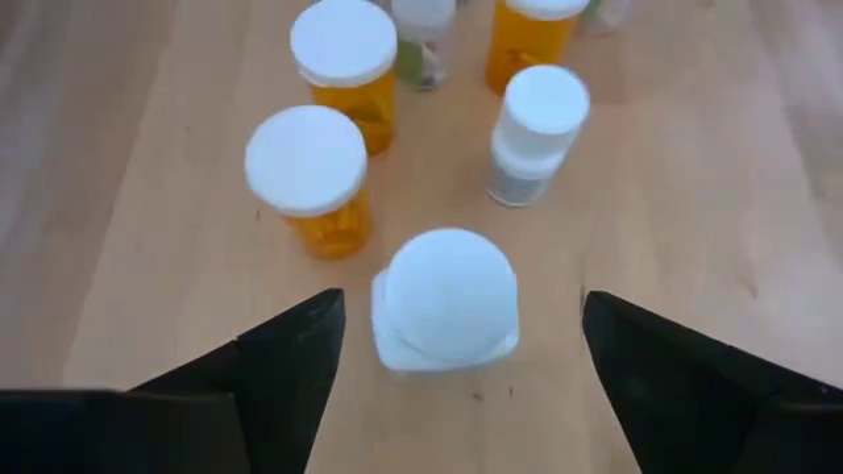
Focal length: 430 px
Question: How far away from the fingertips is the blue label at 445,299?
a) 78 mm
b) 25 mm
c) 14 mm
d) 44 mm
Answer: b

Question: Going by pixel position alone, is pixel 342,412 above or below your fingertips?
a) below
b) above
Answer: a

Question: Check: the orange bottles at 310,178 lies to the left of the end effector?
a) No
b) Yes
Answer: b

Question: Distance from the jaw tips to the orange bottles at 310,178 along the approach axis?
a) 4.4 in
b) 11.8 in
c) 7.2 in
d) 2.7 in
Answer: d

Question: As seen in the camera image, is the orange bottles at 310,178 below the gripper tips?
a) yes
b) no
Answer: b

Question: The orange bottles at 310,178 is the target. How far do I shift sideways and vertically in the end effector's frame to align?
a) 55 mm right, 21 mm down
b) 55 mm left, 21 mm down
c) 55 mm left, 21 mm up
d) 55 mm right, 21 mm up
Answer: c

